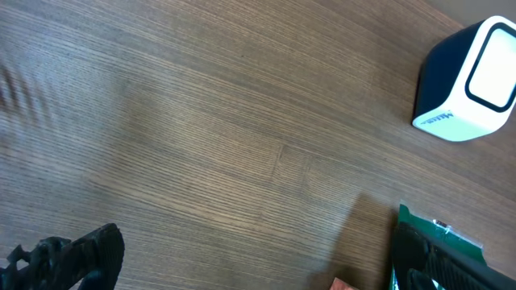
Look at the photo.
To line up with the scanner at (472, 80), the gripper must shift right.
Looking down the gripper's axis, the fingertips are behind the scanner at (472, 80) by 21 centimeters.
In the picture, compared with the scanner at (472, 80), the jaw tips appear lower.
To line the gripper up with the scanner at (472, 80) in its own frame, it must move 1 centimeter up.
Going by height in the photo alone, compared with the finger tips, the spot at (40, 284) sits lower.
